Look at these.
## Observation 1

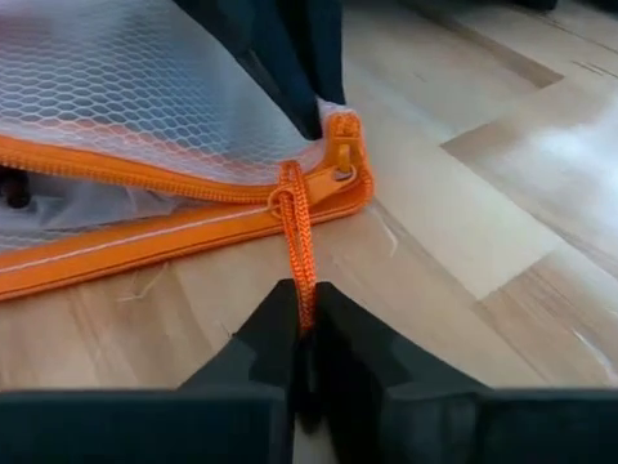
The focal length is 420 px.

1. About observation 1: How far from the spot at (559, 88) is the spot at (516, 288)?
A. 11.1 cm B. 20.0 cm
A
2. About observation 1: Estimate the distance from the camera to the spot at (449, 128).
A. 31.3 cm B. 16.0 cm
B
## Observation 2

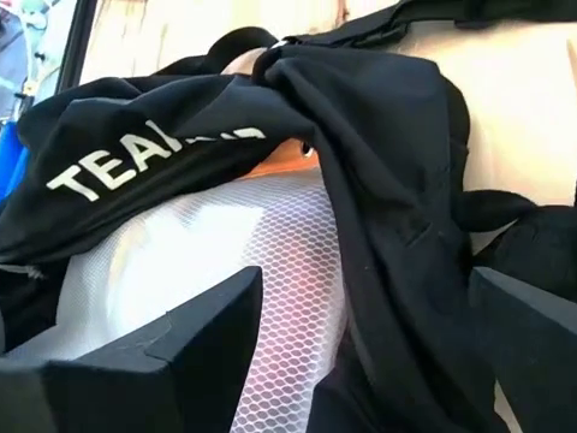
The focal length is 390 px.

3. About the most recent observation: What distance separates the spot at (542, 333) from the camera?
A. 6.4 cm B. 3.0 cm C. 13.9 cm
A
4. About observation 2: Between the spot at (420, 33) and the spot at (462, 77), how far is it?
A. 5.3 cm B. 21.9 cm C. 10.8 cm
A
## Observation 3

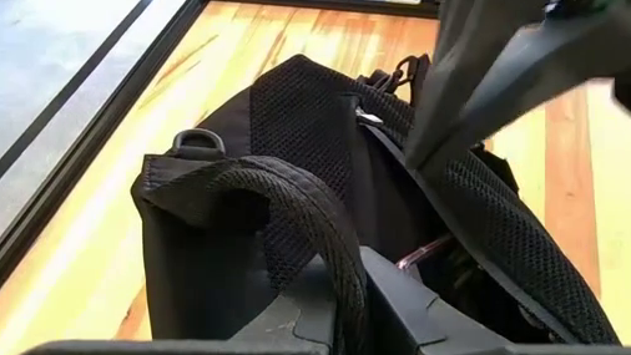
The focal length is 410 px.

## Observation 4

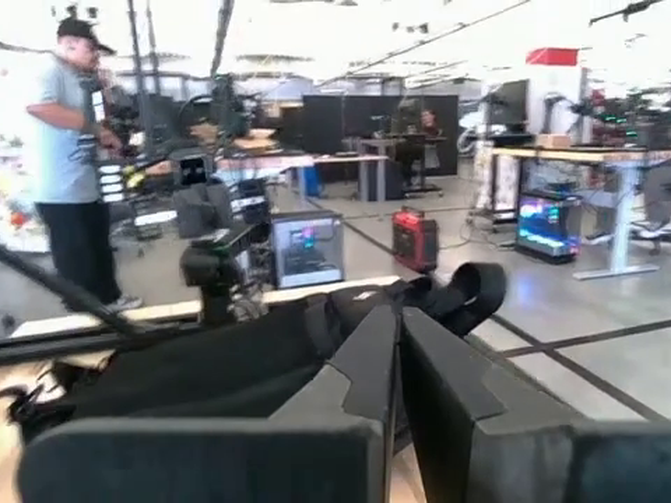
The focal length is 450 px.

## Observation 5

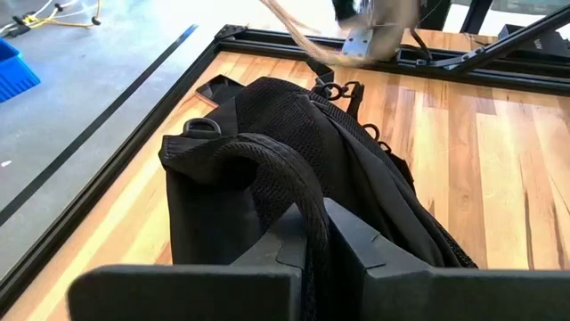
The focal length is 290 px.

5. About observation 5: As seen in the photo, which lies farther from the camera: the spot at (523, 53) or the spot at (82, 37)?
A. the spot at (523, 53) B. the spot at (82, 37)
B
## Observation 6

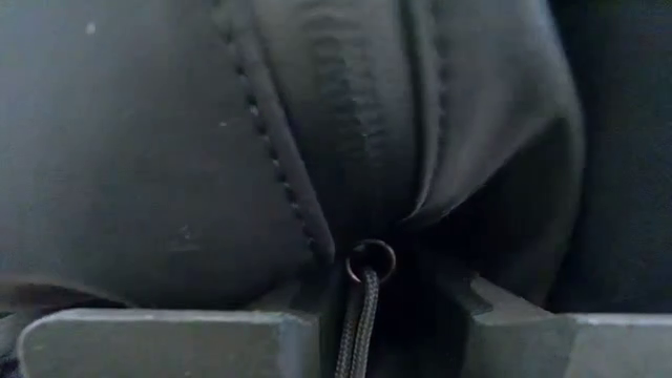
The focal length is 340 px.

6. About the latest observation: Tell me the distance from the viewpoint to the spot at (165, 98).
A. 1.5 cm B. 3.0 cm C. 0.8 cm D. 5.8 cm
D
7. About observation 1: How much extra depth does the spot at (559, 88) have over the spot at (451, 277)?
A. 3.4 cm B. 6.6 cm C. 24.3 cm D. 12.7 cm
B
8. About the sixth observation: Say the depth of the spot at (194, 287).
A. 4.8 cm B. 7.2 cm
B
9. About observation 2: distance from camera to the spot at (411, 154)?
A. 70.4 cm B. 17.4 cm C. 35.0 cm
B
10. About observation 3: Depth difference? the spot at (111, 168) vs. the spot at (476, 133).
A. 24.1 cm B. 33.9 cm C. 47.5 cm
B
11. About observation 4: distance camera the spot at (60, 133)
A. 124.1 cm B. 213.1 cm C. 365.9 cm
B
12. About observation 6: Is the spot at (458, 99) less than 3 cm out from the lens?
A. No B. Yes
A
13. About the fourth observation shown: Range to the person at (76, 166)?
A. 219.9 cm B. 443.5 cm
A
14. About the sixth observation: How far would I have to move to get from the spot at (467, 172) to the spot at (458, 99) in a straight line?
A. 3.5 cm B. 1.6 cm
B
